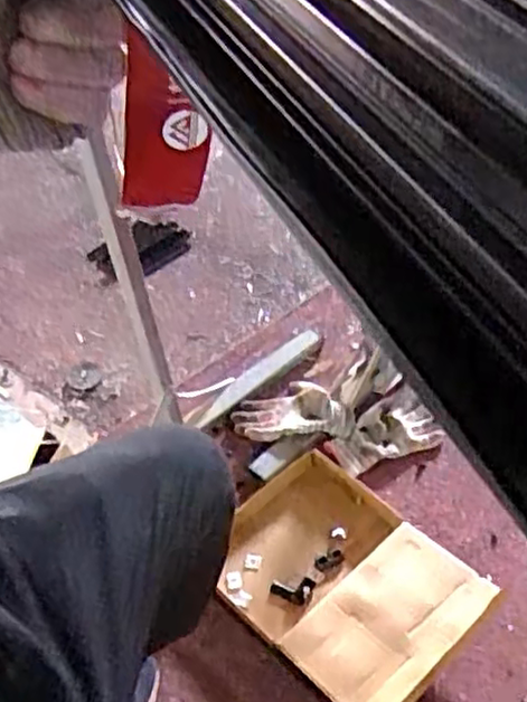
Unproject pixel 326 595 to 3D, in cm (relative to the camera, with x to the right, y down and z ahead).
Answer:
(8.6, 33.6, 103.5)

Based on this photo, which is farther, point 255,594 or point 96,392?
point 96,392

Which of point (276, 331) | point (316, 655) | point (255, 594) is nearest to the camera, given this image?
point (316, 655)

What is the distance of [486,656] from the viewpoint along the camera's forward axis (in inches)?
38.24

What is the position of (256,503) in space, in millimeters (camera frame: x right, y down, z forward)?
(-9, 234, 1165)

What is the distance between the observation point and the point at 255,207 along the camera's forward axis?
69.32 inches

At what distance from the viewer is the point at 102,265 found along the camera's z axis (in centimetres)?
165.3

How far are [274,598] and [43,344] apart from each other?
0.695 metres

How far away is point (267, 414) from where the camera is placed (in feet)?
4.176

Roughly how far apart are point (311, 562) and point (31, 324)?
30.06 inches

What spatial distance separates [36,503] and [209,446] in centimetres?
18.2

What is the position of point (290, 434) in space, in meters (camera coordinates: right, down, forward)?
(0.044, 0.137, 1.241)

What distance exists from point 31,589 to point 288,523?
2.108 feet

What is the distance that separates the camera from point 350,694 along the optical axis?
2.989 feet

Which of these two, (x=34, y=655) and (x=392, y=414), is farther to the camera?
(x=392, y=414)

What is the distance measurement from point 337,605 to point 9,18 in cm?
83.3

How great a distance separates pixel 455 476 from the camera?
1.153m

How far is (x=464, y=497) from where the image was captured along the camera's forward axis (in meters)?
1.127

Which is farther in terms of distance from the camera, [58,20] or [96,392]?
[96,392]

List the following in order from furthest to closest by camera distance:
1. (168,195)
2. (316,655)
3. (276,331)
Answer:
(276,331) > (316,655) > (168,195)

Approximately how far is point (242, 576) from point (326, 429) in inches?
10.97

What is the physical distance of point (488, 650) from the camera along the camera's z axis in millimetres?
977

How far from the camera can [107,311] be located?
153.2 cm
